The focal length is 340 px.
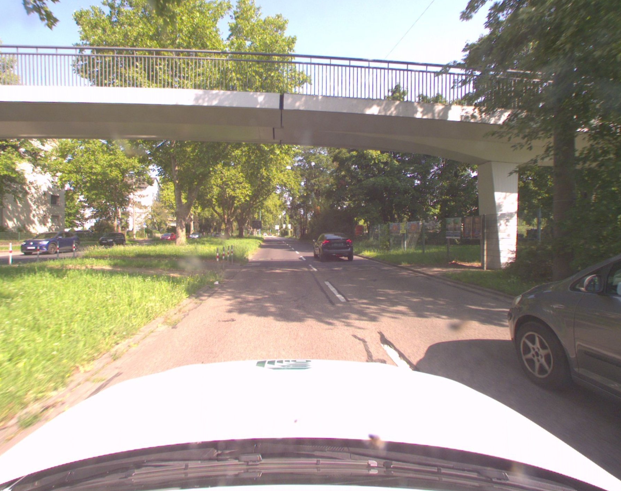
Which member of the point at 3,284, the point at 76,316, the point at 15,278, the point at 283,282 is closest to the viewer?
the point at 76,316

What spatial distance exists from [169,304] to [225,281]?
161 inches

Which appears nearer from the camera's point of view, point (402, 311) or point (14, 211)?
point (402, 311)

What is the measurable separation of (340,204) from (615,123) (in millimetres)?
23334

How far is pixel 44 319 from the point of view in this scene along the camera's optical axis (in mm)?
4357

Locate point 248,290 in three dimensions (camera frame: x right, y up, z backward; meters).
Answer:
(-1.72, -1.19, -9.15)

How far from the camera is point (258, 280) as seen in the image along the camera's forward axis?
11.1 meters

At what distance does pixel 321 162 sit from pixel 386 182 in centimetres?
2309

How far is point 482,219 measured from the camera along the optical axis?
13.3 meters

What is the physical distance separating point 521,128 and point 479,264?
7.69 m

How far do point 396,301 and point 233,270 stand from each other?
8.15 m

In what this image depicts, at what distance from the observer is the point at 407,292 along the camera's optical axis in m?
8.62

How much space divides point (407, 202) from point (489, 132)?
61.8 feet

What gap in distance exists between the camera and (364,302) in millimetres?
7441

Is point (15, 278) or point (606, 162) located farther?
point (15, 278)

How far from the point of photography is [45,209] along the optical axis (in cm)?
4139

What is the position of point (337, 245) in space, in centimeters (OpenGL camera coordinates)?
(129, 1, -1747)

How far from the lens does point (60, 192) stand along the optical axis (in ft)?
146

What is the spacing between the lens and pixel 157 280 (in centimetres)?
796

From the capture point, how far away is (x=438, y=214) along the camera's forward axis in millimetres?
29570

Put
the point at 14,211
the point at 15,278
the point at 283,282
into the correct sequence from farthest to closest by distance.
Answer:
the point at 14,211, the point at 283,282, the point at 15,278

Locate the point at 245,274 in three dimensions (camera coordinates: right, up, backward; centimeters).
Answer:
(-248, -107, -1263)
